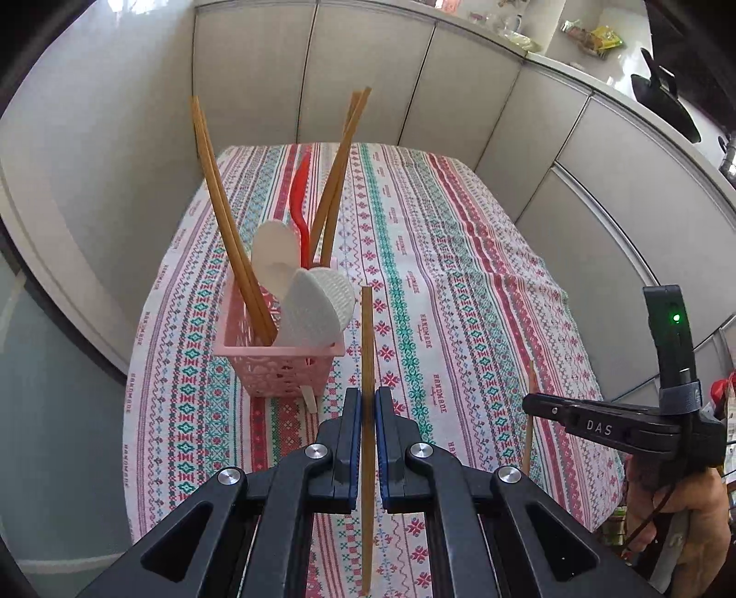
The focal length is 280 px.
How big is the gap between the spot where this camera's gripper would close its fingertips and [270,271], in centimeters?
10.7

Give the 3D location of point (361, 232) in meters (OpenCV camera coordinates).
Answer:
(-0.011, -0.127, 0.387)

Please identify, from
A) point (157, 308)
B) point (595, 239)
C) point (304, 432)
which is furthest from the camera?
point (595, 239)

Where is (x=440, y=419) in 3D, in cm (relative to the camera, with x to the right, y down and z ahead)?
(6.9, 9.5, 26.2)

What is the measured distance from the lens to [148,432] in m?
0.186

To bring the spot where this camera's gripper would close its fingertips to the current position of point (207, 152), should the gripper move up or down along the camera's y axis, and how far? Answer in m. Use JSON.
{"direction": "up", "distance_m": 0.141}

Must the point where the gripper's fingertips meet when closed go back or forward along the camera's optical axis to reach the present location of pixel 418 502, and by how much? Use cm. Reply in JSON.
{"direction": "back", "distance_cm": 6.4}

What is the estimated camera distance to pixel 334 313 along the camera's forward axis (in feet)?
0.499

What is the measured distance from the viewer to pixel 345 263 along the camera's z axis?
0.348m

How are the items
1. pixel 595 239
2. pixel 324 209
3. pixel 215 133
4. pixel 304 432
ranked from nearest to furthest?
pixel 324 209, pixel 304 432, pixel 595 239, pixel 215 133

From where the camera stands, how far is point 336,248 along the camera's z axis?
1.178 feet

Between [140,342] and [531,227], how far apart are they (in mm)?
1134

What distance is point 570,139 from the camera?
603mm

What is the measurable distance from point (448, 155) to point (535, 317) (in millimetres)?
1009

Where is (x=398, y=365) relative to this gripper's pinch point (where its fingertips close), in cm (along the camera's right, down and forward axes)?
(2.9, 0.8, 15.3)

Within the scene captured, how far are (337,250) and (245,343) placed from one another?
0.657 feet

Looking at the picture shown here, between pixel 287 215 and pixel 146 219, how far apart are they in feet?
1.632

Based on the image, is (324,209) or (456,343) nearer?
(324,209)

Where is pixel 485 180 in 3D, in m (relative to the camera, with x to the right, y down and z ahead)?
(0.522, -0.643, 1.082)

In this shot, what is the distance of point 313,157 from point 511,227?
414 millimetres

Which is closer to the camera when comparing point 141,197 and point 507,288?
point 507,288

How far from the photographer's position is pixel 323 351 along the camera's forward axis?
0.538ft

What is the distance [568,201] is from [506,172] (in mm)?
352

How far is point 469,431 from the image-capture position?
26.0 centimetres

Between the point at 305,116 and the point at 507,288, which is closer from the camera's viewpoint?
the point at 507,288

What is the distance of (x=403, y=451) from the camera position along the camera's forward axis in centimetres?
8.1

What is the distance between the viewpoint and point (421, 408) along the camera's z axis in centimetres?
26.4
